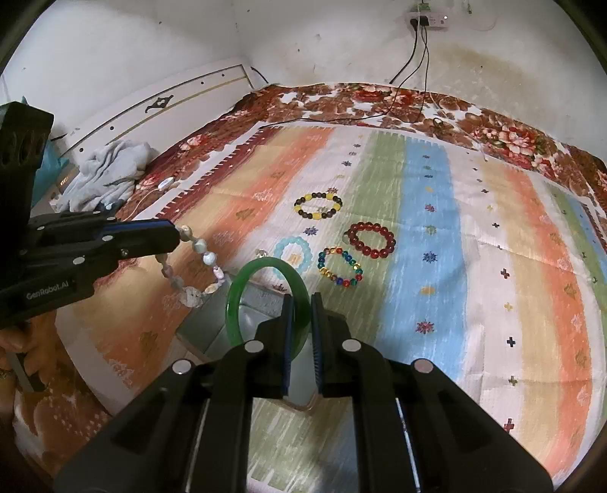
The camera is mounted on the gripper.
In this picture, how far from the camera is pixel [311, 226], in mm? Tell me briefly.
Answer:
About 379 mm.
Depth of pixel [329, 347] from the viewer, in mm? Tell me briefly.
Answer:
The depth is 80 mm.
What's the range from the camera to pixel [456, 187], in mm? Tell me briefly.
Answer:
Somewhere near 419 mm.
